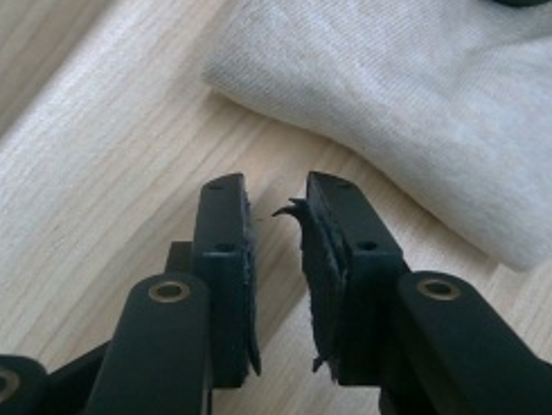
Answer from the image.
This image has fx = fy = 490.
So how far away from us is pixel (496, 283) in this picture?
4.8 inches
In this image, which is closer: pixel (30, 30) or pixel (201, 242)?
pixel (201, 242)
Say how far pixel (30, 30) is from pixel (210, 95).
1.7 inches
What distance is pixel (291, 246) from the camera at?
4.5 inches
Length of the straight line joining pixel (291, 246) and pixel (388, 172)?
1.1 inches
From where this photo was taken, how far away is pixel (388, 172)?
4.3 inches
Next, the distance between pixel (496, 283) and pixel (201, 242).
3.3 inches
